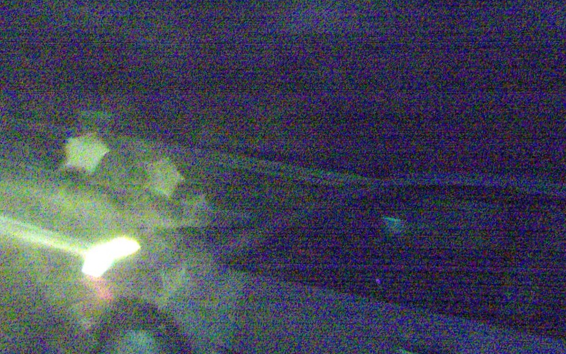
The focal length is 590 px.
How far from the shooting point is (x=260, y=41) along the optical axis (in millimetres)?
23809

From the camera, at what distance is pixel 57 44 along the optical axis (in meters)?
23.8

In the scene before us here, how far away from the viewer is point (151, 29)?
71.8 feet

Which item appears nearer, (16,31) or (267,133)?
(267,133)

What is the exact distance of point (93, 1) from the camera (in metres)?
27.4

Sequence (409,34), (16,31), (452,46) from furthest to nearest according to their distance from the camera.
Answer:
(16,31) → (409,34) → (452,46)

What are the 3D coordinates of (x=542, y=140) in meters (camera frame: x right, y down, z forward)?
(7.33, -1.05, 17.52)

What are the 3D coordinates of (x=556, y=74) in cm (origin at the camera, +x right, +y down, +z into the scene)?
(761, -280, 1715)

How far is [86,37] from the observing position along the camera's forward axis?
2454 cm

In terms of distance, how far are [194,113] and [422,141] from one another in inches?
308

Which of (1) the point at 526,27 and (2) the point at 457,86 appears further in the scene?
(2) the point at 457,86

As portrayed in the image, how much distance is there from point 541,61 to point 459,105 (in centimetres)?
365

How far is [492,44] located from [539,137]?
3023mm

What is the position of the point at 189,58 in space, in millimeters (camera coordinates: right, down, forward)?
(-3467, -4228, 21549)

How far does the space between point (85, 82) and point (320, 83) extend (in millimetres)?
10042

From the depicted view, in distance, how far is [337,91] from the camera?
74.3ft

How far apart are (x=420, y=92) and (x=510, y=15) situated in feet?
11.5

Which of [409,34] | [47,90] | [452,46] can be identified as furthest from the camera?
[47,90]

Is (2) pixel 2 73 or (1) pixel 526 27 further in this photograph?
(2) pixel 2 73

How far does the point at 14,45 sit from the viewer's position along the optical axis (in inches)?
1063

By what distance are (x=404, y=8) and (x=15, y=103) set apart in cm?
1770

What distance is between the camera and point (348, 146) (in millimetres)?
18349

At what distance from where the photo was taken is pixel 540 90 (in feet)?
58.0
